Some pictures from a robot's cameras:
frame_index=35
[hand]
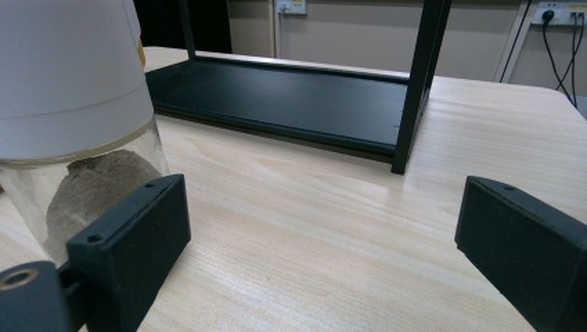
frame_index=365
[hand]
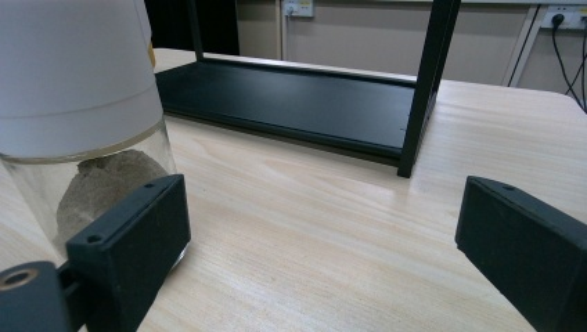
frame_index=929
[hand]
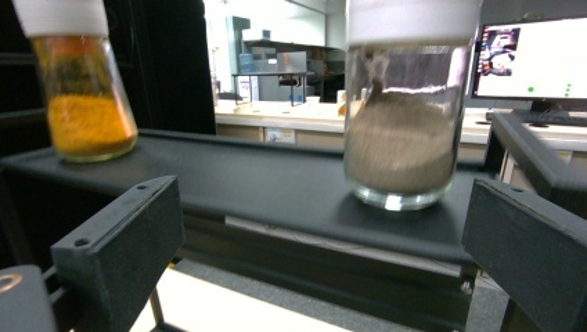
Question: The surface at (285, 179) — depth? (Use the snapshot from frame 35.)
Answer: 288 mm.

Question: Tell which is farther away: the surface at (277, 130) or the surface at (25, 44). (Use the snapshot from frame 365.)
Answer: The surface at (277, 130).

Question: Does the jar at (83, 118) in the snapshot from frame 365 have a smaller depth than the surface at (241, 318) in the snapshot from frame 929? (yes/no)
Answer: Yes.

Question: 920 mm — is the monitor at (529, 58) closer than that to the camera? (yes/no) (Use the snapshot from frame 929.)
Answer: No.

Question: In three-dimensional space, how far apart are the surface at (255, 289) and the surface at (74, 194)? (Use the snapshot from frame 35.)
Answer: 111 mm.

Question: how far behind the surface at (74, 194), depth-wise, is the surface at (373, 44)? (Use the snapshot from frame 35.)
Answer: 1302 mm.

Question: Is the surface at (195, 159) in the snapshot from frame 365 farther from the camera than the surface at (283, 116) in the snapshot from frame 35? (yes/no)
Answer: No.

